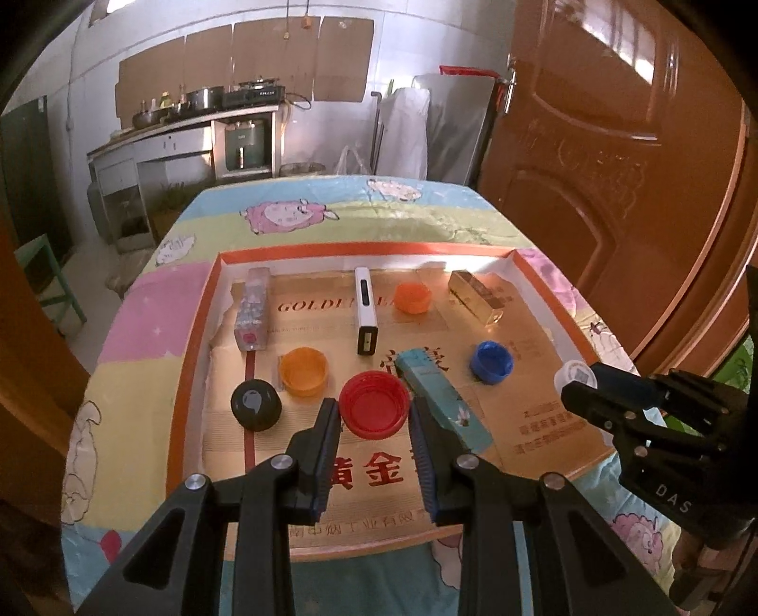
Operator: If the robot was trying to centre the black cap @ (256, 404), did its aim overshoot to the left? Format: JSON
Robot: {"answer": "no"}
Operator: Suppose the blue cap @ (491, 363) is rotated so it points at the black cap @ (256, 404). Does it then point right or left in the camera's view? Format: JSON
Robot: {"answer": "left"}
